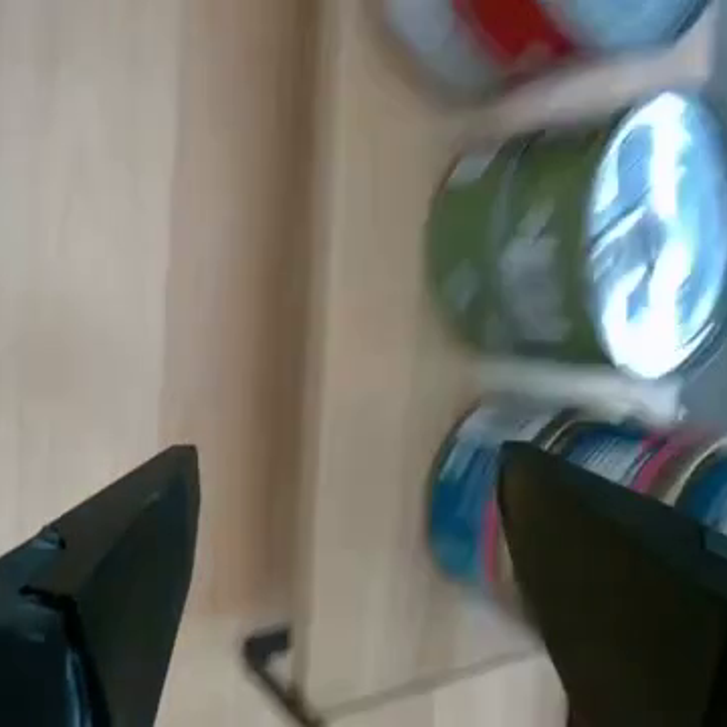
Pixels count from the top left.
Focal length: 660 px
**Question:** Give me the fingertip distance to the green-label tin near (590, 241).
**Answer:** approximately 10.9 cm

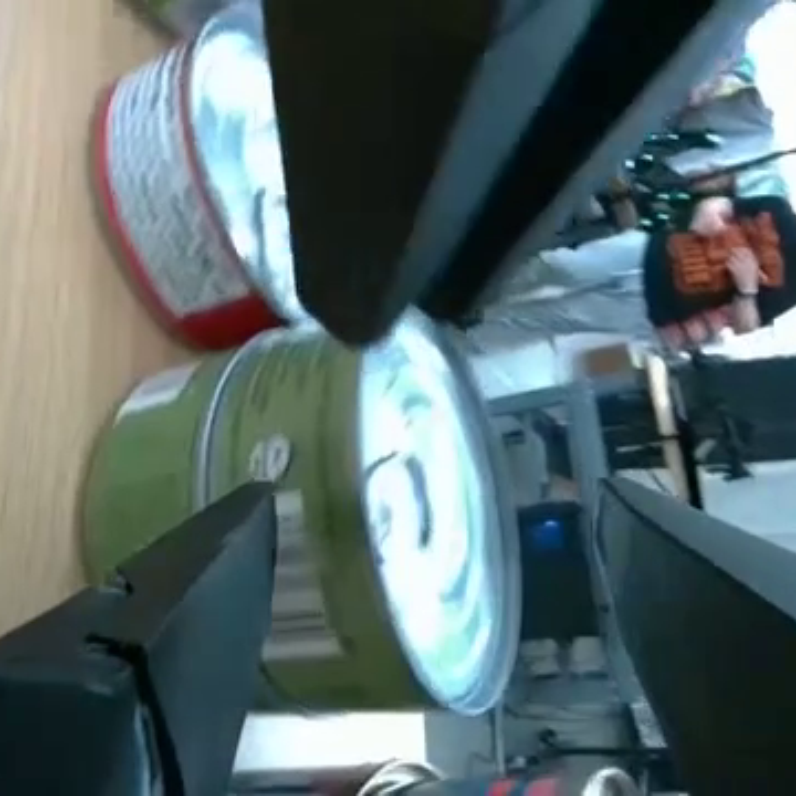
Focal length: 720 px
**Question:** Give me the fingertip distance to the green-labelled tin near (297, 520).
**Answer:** approximately 2.3 cm

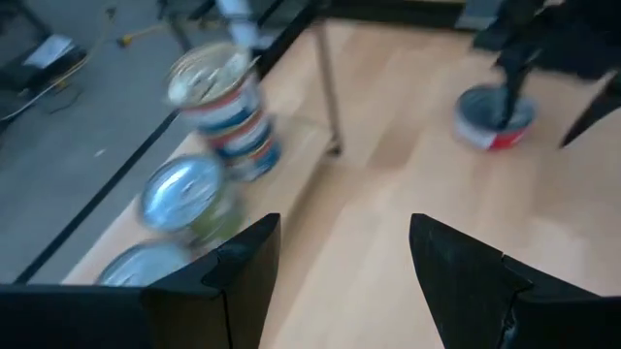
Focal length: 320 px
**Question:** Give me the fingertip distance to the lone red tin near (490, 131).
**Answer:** approximately 33.3 cm

